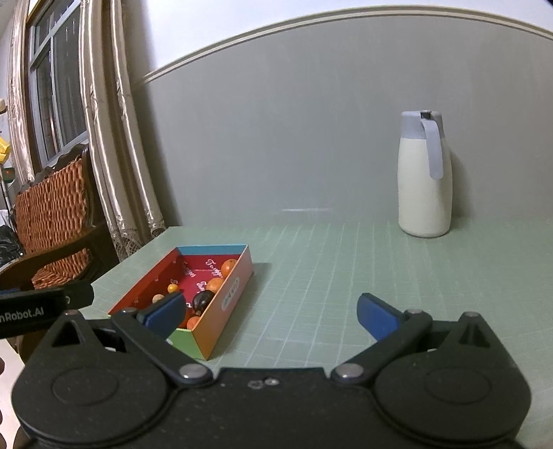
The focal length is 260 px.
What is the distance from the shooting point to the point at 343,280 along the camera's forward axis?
441 millimetres

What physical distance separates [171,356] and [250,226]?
27.31 inches

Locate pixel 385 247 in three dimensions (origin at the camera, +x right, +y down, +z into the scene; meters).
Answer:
(0.226, 0.047, 0.517)

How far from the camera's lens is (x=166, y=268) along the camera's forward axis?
495 mm

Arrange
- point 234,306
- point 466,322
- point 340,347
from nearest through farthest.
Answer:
point 466,322, point 340,347, point 234,306

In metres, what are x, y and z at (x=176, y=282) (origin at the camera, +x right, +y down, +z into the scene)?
(-0.205, 0.118, 0.507)

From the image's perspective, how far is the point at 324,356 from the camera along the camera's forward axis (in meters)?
0.294

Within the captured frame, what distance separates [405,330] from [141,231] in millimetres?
944

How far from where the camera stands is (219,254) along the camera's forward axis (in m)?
0.518

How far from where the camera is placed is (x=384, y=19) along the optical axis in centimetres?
46.6

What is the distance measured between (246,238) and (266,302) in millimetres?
281

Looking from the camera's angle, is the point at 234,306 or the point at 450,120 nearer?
the point at 234,306

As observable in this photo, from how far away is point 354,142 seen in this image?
621 millimetres

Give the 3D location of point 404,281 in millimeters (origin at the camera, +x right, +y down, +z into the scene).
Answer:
(213, 94, 400)

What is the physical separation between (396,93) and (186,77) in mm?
611

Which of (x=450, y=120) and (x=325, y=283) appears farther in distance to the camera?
(x=450, y=120)

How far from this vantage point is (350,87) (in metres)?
0.572

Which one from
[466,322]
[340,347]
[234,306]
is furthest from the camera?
[234,306]

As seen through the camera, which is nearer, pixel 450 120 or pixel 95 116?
pixel 450 120

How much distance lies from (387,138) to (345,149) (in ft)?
0.365

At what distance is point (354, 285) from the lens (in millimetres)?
421

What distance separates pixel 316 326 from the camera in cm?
34.9

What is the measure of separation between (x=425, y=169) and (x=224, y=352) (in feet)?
1.571
